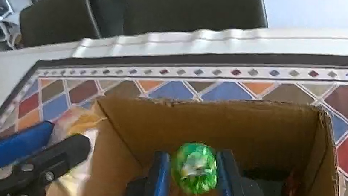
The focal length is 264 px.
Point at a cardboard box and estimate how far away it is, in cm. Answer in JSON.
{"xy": [325, 156], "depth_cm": 18.9}
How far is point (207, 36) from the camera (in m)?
0.586
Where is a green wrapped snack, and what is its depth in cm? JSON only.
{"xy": [194, 169], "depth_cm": 11.5}
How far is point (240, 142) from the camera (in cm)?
25.8
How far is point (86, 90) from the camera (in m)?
0.539
